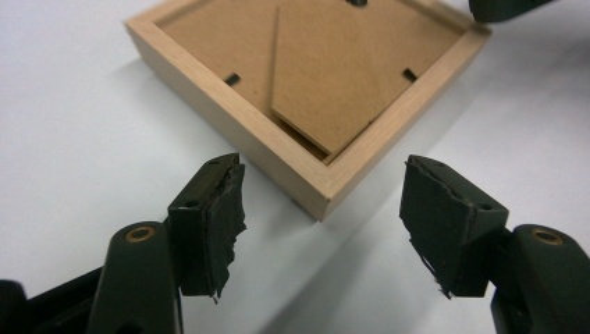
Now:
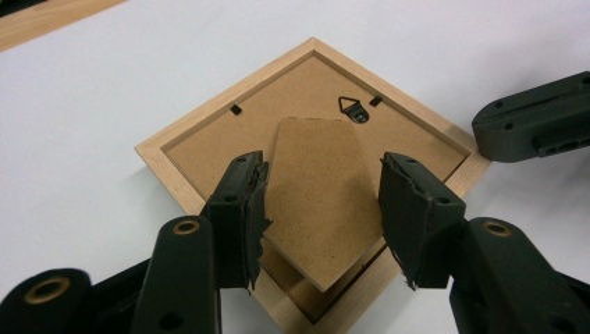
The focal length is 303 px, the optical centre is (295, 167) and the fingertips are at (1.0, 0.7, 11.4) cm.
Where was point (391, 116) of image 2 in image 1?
[389, 1]
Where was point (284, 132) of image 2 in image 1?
[284, 15]
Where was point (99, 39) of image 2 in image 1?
out of view
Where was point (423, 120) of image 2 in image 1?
[419, 3]
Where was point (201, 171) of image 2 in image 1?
[199, 46]
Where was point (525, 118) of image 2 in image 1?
out of view
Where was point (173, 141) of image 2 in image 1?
[165, 17]
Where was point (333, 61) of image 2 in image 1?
out of view
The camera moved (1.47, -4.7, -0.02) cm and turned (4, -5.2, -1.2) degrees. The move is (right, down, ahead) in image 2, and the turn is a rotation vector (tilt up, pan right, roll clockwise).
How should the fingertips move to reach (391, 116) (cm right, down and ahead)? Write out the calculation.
Match in image 1: (389, 1)
Lens distortion: small
With the camera's turn undone = (389, 1) rotated by (-4, 5.2, 1.2) degrees = (419, 25)
Parallax in y = 25 - 116 = -91 px
Pixels from centre = 25 - 167 = -142 px
Depth = (focal length × move down - pixels from centre × move ahead) / parallax = (303 × (-4.7) - (-142) × (-0.02)) / (-91) = (-1424.1 - 2.84) / (-91) = -1426.94 / (-91) = 15.7 cm
Right of the camera = (x - centre x) × depth / focal length = (391 - 295) × 15.7 / 303 = 5.0 cm
Down from the camera = (y - centre y) × depth / focal length = (116 - 167) × 15.7 / 303 = -2.6 cm
Offset = (right, down, depth) - fingertips = (5.0, -2.6, 15.7) - (1.0, 0.7, 11.4) = (4.0, -3.3, 4.3) cm
Would the fingertips close on that exact spot? no
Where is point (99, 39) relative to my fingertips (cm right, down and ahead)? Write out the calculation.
Match in image 1: out of view, so can't triangulate
Depth ≈ 23.7 cm
Right of the camera ≈ -15.5 cm
Down from the camera ≈ -10.1 cm
Offset = (right, down, depth) - fingertips = (-15.5, -10.1, 23.7) - (1.0, 0.7, 11.4) = (-16.5, -10.8, 12.3) cm
Would the fingertips close on that exact spot? no
